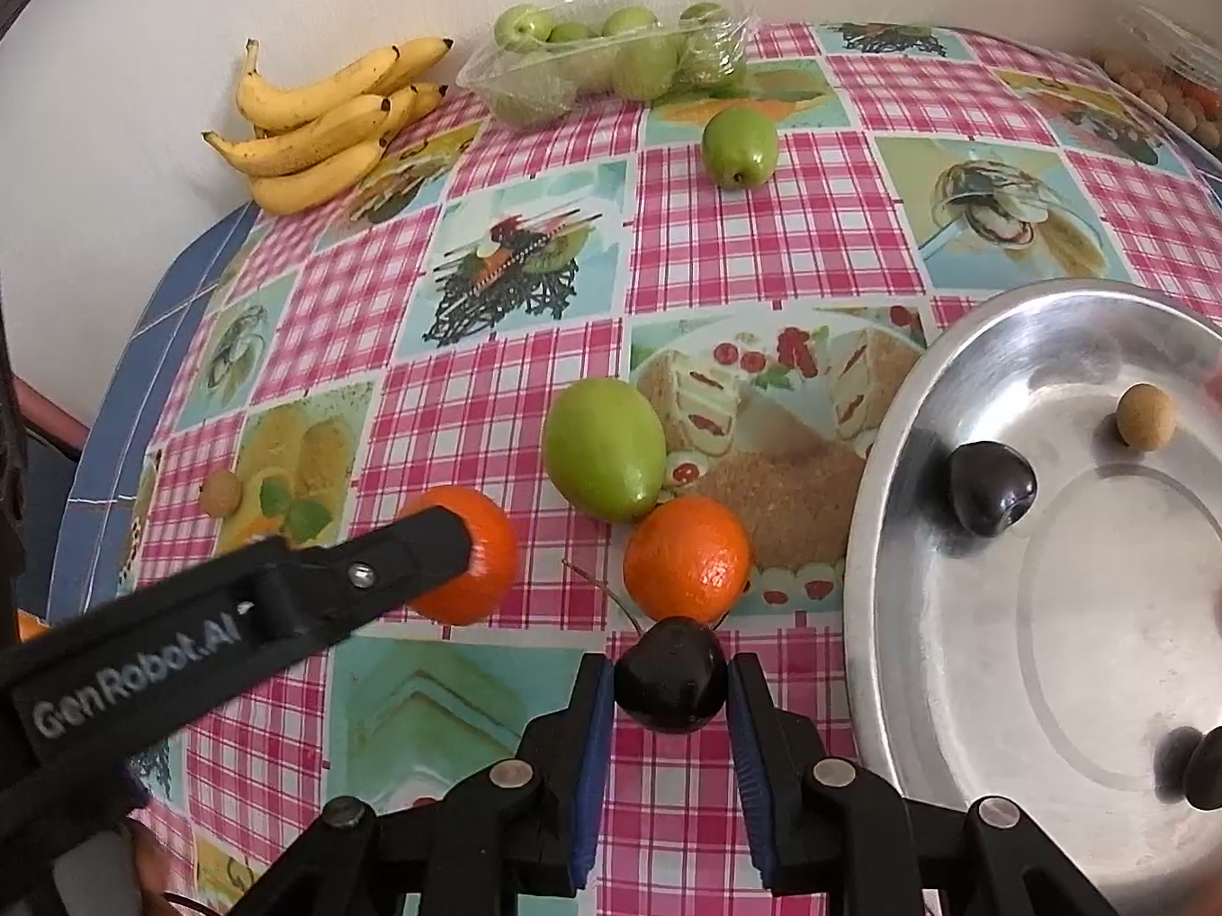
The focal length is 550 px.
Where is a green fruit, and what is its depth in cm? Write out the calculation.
Pixel: (605, 449)
Opposite edges: (604, 377), (604, 521)
Apparent span = 521 - 377 = 144 px
Real span ~ 4.5 cm
Depth = focal length * real span / apparent span = 550 * 4.5 / 144 = 17.2 cm
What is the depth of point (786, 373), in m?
0.188
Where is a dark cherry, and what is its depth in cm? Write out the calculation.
Pixel: (670, 675)
Opposite edges: (634, 718), (716, 639)
Apparent span = sqrt((716 - 634)**2 + (718 - 639)**2) = 114 px
Real span ~ 2.6 cm
Depth = focal length * real span / apparent span = 550 * 2.6 / 114 = 12.5 cm
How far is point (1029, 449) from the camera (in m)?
0.158
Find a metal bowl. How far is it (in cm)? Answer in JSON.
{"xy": [899, 468], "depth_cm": 13.8}
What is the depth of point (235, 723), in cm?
19.7
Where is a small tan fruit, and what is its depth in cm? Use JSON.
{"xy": [220, 494], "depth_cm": 22.5}
